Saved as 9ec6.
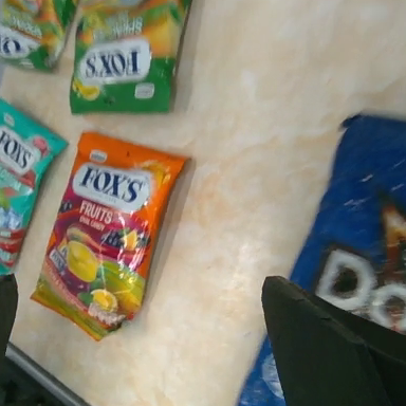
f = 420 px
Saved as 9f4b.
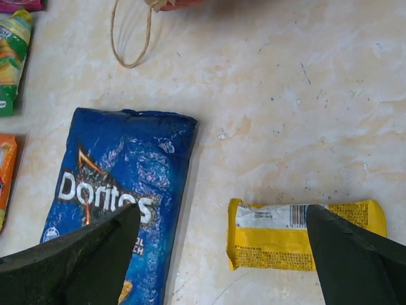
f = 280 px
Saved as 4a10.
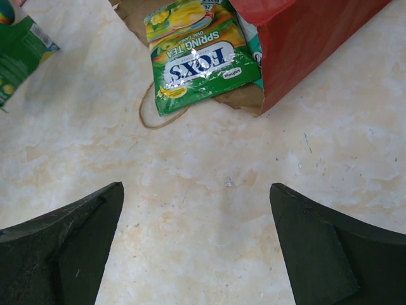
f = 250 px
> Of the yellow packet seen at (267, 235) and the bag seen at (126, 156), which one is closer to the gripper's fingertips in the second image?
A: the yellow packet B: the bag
A
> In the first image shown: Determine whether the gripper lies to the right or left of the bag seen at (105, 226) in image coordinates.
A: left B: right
B
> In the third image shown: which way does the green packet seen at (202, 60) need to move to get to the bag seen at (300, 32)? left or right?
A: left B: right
B
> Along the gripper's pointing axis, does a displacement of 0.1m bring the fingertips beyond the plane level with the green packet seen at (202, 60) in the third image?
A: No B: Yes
A
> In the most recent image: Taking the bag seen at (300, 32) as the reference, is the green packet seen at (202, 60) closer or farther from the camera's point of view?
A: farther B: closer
A
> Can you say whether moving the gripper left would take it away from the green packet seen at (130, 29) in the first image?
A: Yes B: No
B
